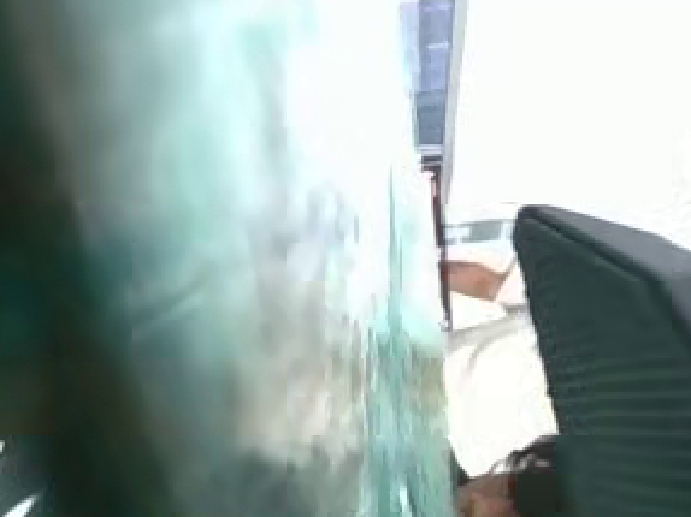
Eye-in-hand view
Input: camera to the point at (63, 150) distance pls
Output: 2.8in.
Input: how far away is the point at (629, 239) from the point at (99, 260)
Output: 1.9in.
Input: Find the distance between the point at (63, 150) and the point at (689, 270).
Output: 2.0in.
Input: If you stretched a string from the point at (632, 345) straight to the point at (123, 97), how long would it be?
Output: 1.9in.
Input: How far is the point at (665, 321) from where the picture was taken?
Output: 3.1in.
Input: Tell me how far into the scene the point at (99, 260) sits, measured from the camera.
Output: 3.0in.
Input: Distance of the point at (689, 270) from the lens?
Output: 3.3in.
